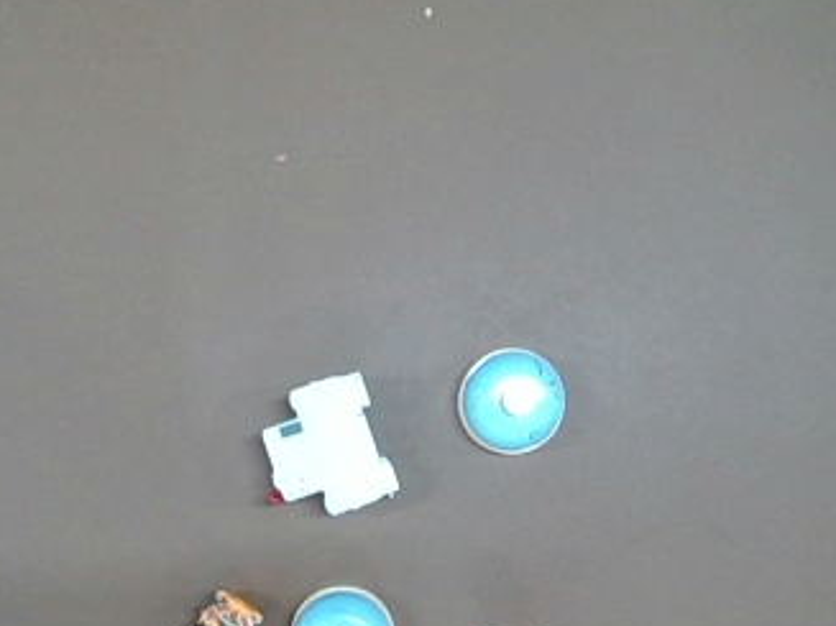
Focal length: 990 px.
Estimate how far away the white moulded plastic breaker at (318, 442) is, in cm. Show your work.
Physical size ≈ 7.8 cm
Edges: (300, 386), (342, 512)
Size in the image = √((342 − 300)² + (512 − 386)²) = 133 px
Distance = focal length × physical size / size in the image = 990 × 7.8 / 133 = 58.1 cm
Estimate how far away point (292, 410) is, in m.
0.613
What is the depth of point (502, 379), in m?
0.581
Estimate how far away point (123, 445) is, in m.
0.613
